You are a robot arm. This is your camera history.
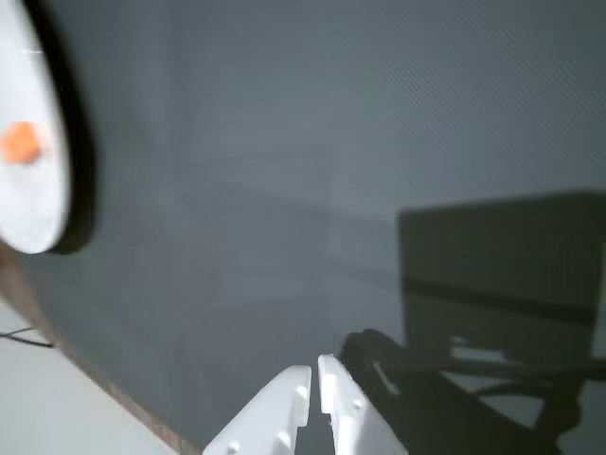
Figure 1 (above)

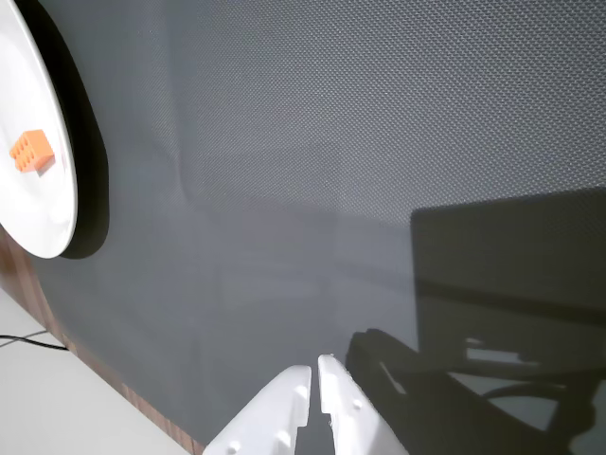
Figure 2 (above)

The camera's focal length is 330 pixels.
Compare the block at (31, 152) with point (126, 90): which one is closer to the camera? point (126, 90)
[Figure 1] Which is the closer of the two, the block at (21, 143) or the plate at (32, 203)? the block
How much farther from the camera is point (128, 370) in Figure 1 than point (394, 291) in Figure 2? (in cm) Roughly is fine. 15 centimetres
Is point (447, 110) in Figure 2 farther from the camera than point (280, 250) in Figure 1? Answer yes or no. no
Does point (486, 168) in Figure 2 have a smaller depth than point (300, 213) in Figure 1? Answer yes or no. yes
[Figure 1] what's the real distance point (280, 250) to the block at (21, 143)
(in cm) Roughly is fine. 19 centimetres
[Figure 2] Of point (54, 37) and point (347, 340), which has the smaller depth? point (347, 340)
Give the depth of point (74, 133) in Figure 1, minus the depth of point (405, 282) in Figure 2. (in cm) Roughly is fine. 9 centimetres
